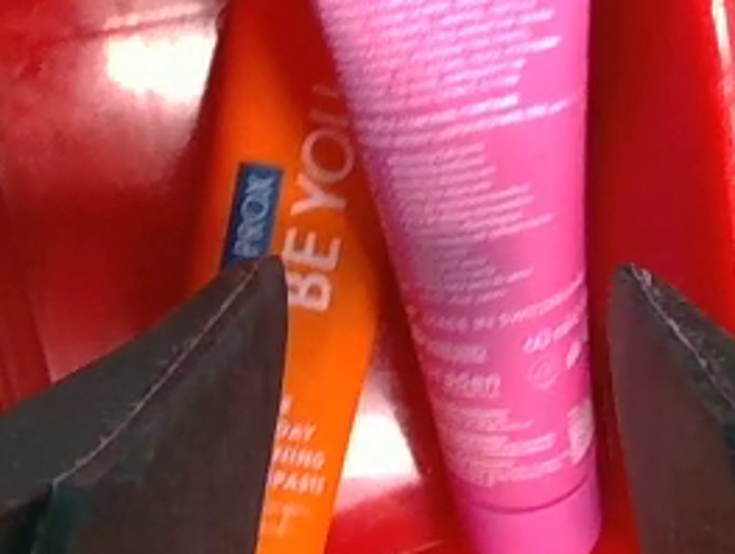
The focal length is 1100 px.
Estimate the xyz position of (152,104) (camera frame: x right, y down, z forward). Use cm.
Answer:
(-3.9, -3.2, 20.4)

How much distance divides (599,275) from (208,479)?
3.95 inches

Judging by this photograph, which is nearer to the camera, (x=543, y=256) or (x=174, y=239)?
(x=543, y=256)

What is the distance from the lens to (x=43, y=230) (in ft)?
0.67

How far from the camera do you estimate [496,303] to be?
17.7 centimetres

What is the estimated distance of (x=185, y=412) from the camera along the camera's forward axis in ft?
0.33

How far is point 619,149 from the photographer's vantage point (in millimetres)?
175

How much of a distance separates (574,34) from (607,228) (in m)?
0.04

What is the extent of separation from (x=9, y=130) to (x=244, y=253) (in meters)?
0.05

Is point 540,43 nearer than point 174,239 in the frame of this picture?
Yes

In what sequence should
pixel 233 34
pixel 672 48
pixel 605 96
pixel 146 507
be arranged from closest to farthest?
pixel 146 507
pixel 672 48
pixel 605 96
pixel 233 34

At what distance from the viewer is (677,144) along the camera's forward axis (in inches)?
6.33

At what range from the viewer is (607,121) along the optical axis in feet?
0.58

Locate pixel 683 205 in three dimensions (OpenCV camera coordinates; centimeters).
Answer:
(4.8, -1.1, 16.3)

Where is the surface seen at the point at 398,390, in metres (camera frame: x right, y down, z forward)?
(0.007, 0.022, 0.225)

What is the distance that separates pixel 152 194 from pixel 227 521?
0.10 m

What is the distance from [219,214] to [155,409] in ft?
0.32

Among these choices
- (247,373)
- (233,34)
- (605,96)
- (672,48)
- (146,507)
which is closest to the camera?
(146,507)

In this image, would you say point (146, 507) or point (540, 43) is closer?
point (146, 507)

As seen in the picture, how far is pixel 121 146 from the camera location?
0.20m

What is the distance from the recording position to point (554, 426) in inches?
7.61

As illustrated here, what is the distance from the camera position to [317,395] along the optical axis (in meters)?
0.19

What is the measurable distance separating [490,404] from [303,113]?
6.0 cm
